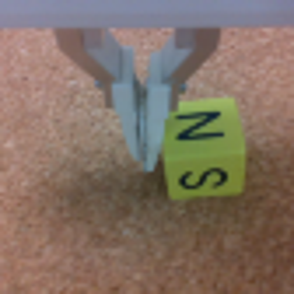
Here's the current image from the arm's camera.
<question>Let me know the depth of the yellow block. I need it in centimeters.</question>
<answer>~15.6 cm</answer>
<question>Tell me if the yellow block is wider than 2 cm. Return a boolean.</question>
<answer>true</answer>
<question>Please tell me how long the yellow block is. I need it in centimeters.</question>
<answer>~4.5 cm</answer>
